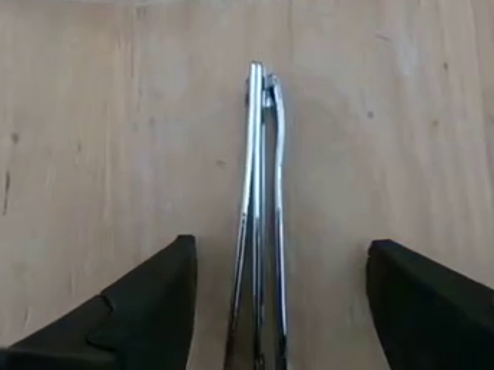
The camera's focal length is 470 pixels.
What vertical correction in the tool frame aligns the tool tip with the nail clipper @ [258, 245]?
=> up 0.007 metres
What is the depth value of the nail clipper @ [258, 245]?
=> 0.098 metres
